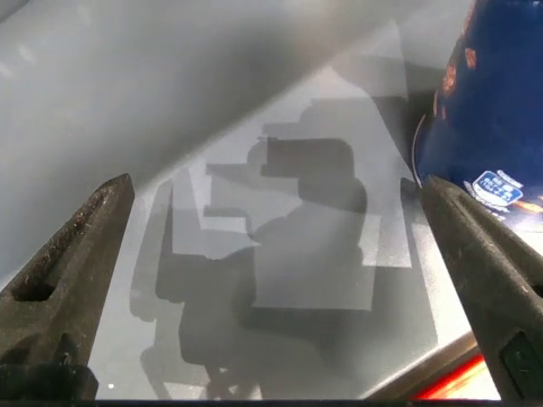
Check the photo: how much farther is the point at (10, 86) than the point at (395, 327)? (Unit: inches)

2.4 inches.

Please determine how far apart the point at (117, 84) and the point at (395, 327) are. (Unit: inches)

6.6 inches.

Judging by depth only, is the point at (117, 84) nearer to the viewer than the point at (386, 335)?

Nope.

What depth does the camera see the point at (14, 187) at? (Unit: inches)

7.0 inches.

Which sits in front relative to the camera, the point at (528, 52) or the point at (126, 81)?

The point at (528, 52).

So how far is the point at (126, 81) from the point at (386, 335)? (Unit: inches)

6.4 inches.

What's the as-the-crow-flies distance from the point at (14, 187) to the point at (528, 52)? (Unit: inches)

8.2 inches.

